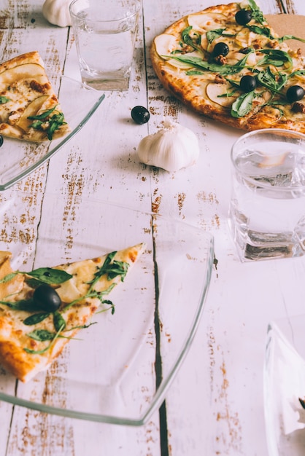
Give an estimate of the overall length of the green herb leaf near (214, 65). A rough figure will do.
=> roughly 71 millimeters
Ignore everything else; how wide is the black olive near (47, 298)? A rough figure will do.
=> roughly 16 millimeters
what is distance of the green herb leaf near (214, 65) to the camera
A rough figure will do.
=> roughly 876 millimeters
